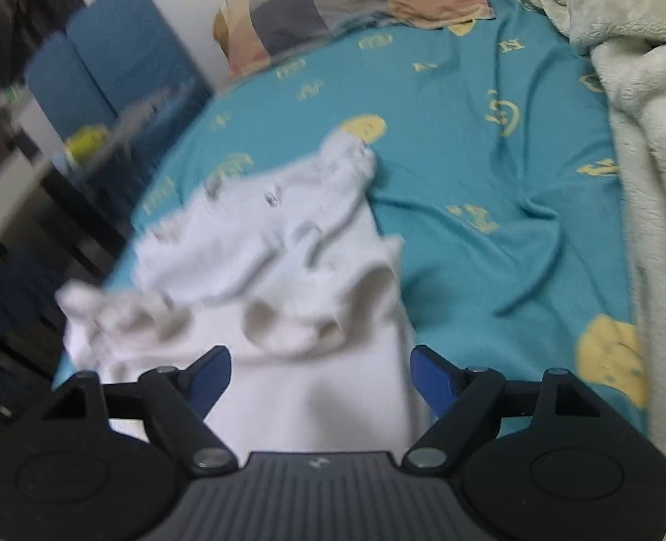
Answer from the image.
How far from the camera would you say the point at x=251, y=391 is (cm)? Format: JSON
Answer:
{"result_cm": 23.3}
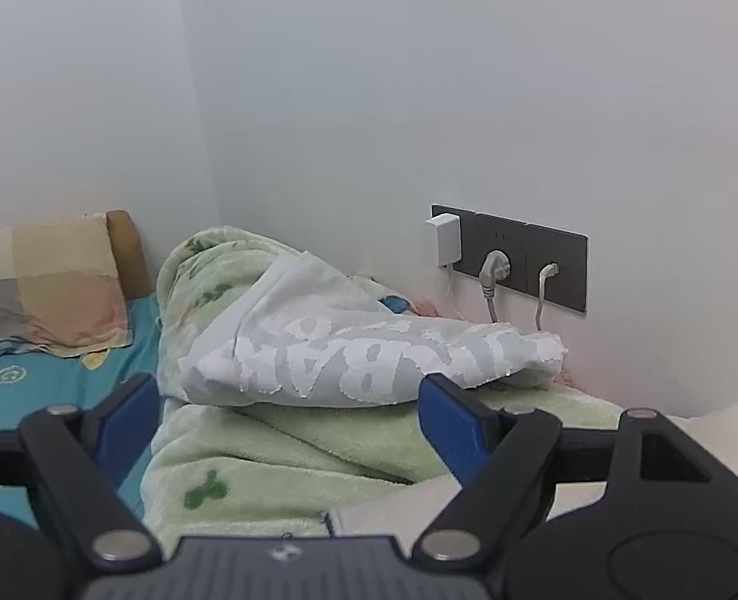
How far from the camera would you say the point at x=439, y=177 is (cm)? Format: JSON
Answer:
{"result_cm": 71.1}
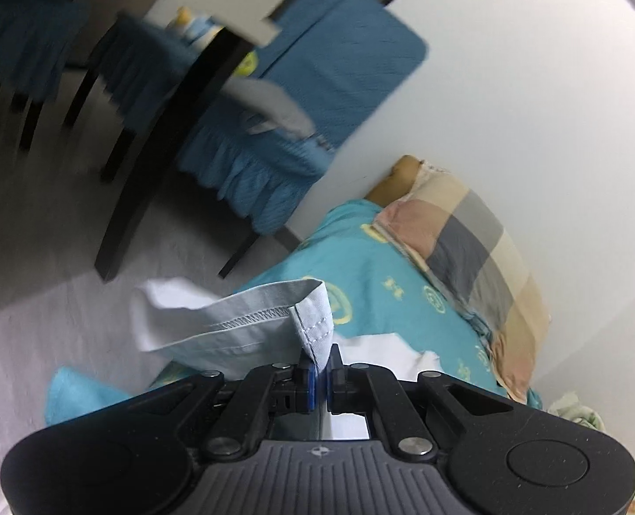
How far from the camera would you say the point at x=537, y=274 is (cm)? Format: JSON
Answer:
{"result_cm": 101.2}
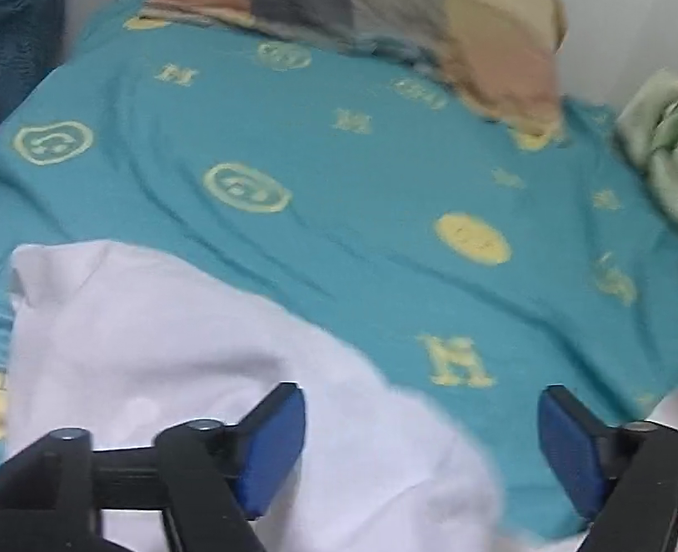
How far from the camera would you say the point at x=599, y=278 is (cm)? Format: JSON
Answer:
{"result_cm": 61.1}
